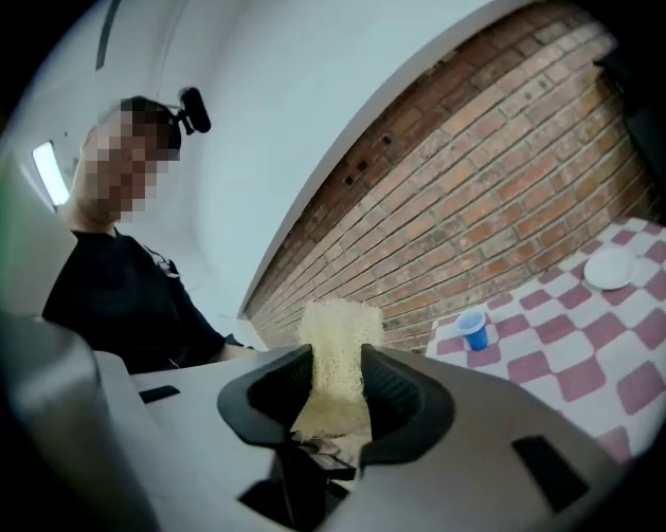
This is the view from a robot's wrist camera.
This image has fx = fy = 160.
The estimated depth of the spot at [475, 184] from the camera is 34 cm.
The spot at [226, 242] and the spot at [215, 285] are 107 cm apart.
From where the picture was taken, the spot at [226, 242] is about 119 cm away.
